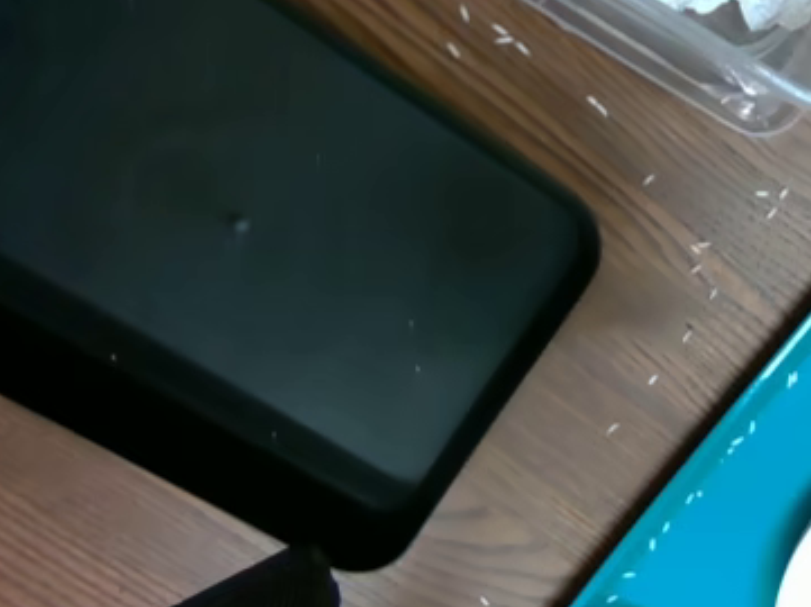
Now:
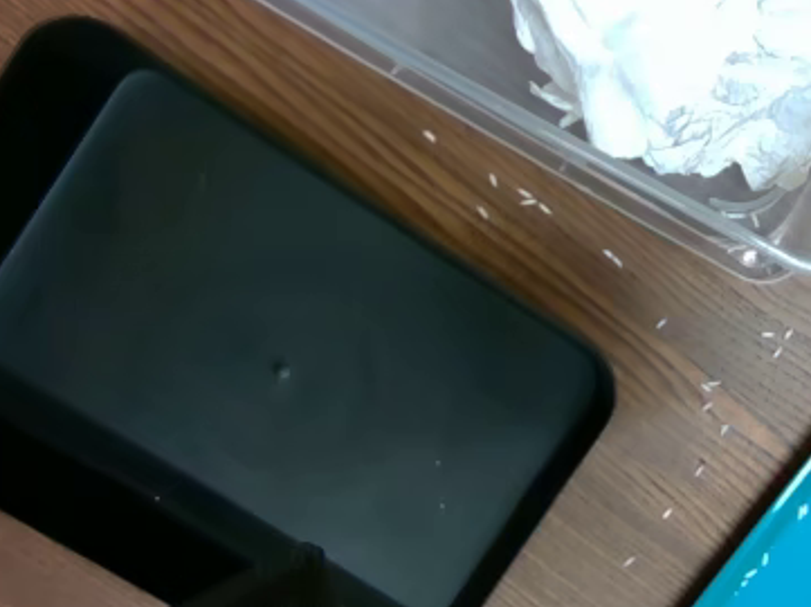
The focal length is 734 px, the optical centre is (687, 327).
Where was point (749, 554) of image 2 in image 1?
[735, 422]
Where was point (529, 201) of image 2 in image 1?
[504, 38]
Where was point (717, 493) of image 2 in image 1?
[705, 360]
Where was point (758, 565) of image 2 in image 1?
[744, 433]
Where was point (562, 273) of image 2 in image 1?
[542, 121]
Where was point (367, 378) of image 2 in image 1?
[332, 233]
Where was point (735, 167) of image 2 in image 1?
[733, 3]
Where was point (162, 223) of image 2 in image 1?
[90, 53]
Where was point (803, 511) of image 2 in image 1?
[792, 379]
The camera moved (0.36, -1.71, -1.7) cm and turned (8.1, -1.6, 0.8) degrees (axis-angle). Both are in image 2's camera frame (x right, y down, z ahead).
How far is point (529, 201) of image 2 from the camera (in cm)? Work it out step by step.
Match in image 1: (504, 38)
Lens distortion: small
With the camera's turn undone = (504, 38) rotated by (-8.1, 1.6, -0.8) degrees = (530, 156)
Disparity in y = 156 − 201 = -45 px
Pixels from centre = 156 − 327 = -171 px
Depth = (focal length × move down − pixels from centre × move ahead) / disparity = (734 × (-1.71) − (-171) × (-1.7)) / (-45) = (-1255.14 − 290.7) / (-45) = -1545.84 / (-45) = 34.4 cm
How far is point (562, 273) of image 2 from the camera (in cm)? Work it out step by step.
Match in image 1: (542, 121)
Lens distortion: small
With the camera's turn undone = (542, 121) rotated by (-8.1, 1.6, -0.8) degrees = (565, 232)
Disparity in y = 232 − 273 = -41 px
Pixels from centre = 232 − 327 = -95 px
Depth = (focal length × move down − pixels from centre × move ahead) / disparity = (734 × (-1.71) − (-95) × (-1.7)) / (-41) = (-1255.14 − 161.5) / (-41) = -1416.64 / (-41) = 34.6 cm
